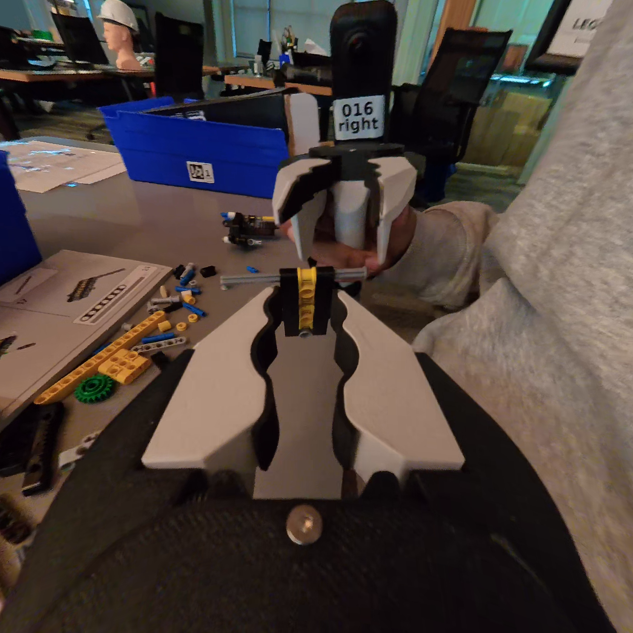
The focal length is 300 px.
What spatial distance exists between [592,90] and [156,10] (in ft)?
21.787

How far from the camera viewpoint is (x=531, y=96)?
3.507 metres

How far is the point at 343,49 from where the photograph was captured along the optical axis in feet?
0.689

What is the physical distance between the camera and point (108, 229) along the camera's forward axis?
1.232 ft

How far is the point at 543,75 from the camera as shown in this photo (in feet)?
11.677

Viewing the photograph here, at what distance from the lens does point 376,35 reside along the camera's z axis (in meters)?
0.201

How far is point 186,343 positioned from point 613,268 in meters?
0.258

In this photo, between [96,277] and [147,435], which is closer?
[147,435]

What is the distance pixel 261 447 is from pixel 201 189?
1.751ft

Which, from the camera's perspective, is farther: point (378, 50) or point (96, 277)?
point (96, 277)

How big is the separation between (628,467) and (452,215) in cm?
23.1

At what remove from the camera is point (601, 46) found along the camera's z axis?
0.577 ft

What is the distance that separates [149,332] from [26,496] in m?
0.127

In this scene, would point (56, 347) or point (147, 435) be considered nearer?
point (147, 435)

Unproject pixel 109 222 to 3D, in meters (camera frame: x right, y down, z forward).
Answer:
(-0.272, -0.123, 0.391)

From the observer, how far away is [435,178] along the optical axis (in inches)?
91.87

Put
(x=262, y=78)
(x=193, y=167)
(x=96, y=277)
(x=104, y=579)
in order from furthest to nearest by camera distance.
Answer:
(x=262, y=78)
(x=193, y=167)
(x=96, y=277)
(x=104, y=579)

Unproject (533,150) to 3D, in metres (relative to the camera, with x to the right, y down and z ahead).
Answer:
(2.291, -1.754, 3.276)

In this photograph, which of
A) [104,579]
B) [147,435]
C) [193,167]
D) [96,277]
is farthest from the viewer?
[193,167]

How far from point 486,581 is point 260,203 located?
1.656ft

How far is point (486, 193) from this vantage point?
3.018 metres

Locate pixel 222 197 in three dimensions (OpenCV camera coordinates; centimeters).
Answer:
(-15.4, -19.4, 49.1)

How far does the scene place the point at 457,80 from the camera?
1.877m
